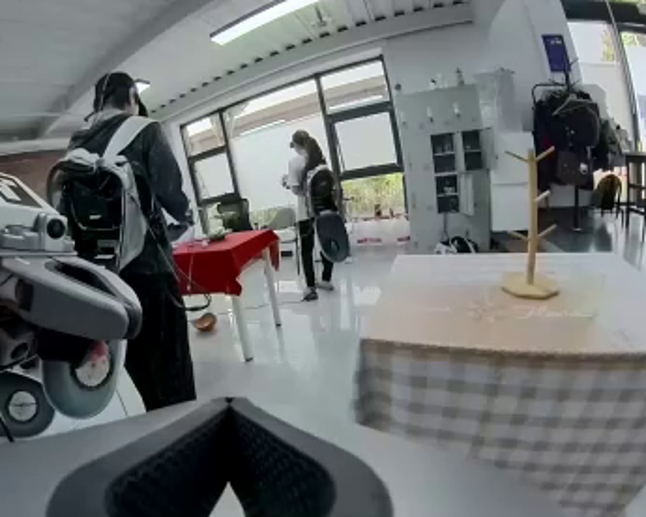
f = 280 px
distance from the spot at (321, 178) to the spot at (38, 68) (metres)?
3.20

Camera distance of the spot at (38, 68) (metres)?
1.59

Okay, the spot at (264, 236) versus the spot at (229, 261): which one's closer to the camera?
spot at (229, 261)

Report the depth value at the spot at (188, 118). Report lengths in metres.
4.24

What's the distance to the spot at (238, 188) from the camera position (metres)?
4.56

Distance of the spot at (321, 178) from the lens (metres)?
2.82

